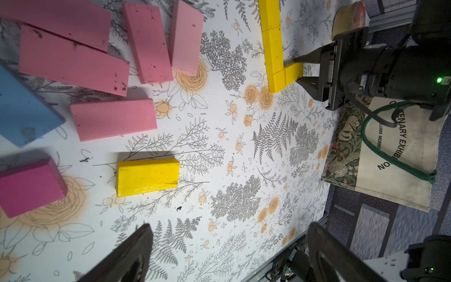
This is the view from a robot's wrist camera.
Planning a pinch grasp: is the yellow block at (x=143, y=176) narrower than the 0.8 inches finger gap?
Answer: no
